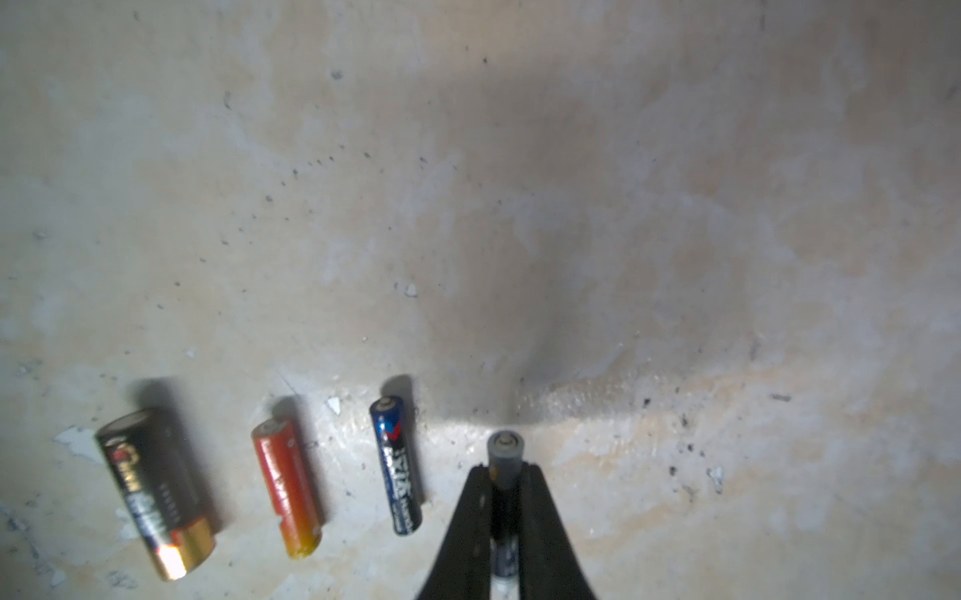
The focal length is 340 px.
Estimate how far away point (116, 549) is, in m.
0.115
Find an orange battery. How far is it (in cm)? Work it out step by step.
Location: (285, 486)
Edges: (269, 418), (310, 553)
Size in the image = √((310 - 269)² + (553 - 418)²) = 141 px
True size ≈ 4.4 cm
Distance from the camera = focal length · true size / size in the image = 340 · 4.4 / 141 = 10.6 cm
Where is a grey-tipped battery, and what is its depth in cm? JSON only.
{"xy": [503, 448], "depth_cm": 8.3}
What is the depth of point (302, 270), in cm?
9.6
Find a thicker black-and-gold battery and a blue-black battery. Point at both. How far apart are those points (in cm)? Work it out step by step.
Thicker black-and-gold battery: pixel (153, 488), depth ≈ 9.7 cm
Blue-black battery: pixel (397, 467), depth ≈ 10.2 cm
Gap across the image ≈ 6.9 cm
Depth gap = 10.2 - 9.7 = 0.5 cm
Straight-line distance = √(gap across the image² + depth gap²) = √(6.9² + 0.5²) = 6.9 cm
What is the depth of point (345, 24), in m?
0.084
